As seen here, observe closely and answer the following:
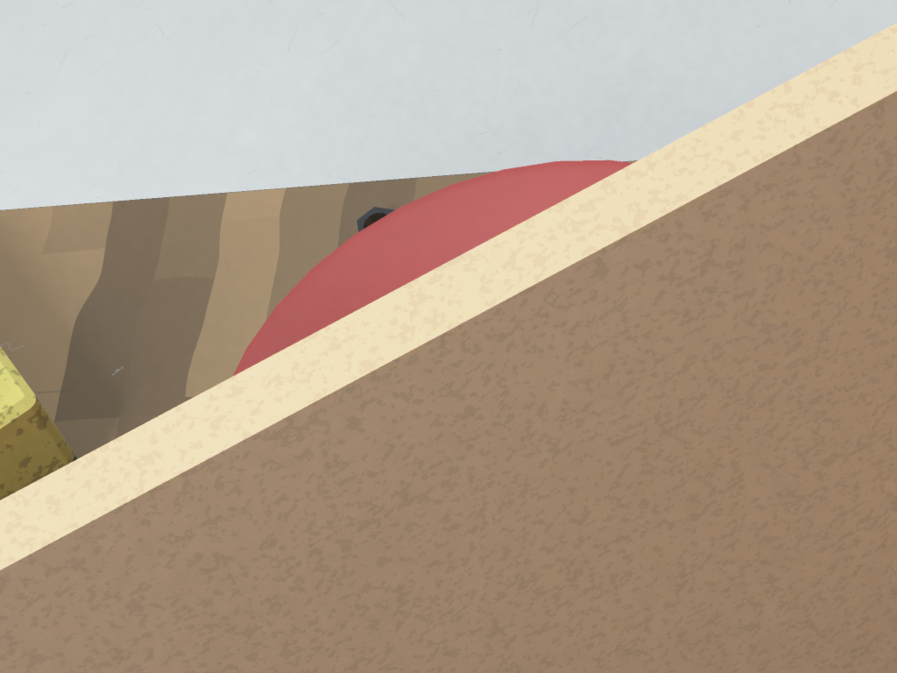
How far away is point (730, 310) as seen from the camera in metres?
0.338

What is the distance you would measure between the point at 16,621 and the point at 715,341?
98 mm

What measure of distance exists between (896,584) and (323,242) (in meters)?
0.260

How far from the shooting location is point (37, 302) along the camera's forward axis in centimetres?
64.6

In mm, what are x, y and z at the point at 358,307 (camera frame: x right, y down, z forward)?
(-21, -7, 599)

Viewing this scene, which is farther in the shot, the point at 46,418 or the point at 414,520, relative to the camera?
the point at 46,418

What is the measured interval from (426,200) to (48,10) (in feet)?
4.283

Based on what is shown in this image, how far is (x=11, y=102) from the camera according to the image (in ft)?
5.956

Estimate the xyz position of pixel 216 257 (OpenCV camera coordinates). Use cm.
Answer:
(-5.8, -2.0, 64.0)

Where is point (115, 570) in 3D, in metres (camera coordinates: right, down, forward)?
(-0.042, 0.029, 0.323)

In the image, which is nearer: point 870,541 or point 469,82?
point 870,541

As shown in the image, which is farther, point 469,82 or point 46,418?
point 469,82

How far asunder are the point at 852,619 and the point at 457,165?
1.274 metres

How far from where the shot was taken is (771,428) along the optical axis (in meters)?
0.359

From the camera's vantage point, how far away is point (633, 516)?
36.0cm

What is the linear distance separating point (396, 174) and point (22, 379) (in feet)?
3.591

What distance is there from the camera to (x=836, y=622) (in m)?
0.402

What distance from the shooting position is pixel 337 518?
334 millimetres

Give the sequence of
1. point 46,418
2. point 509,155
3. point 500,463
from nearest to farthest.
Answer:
point 500,463 < point 46,418 < point 509,155

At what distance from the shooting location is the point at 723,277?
13.09 inches

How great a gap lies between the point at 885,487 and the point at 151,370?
278mm

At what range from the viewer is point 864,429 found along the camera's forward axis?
36.9 cm

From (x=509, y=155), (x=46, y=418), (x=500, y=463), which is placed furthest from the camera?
(x=509, y=155)
